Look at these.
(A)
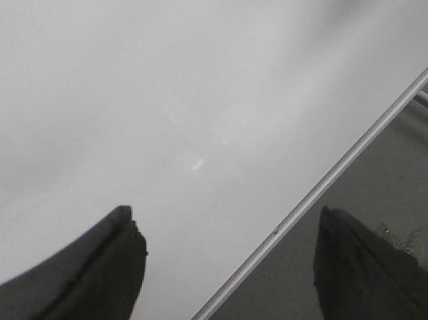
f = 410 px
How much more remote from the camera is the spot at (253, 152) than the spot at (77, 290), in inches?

12.8 in.

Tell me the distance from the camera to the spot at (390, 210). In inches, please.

45.1 in.

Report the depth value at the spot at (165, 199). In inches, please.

14.7 in.

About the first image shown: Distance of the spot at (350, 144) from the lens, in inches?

18.6 in.

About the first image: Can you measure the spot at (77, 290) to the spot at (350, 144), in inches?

17.1 in.

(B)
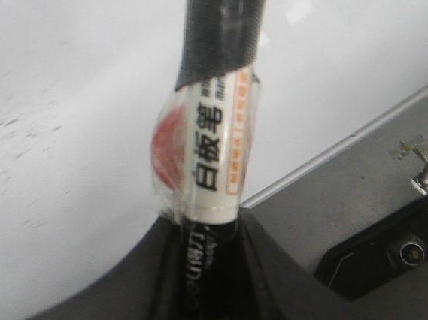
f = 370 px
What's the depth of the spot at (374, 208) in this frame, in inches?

42.4 in.

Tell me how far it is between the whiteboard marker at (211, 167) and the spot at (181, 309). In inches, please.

1.7 in.

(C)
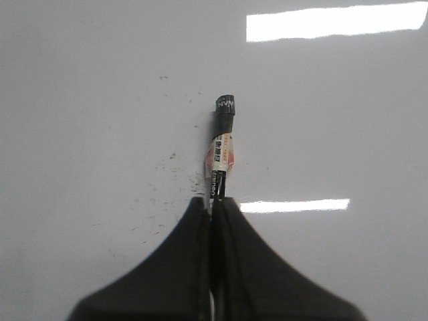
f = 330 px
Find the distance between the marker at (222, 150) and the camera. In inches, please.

12.8 in.

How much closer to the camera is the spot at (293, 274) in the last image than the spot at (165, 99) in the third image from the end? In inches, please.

10.5 in.

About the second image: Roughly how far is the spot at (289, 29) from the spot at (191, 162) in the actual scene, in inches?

9.1 in.

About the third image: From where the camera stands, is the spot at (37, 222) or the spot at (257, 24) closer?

The spot at (37, 222).

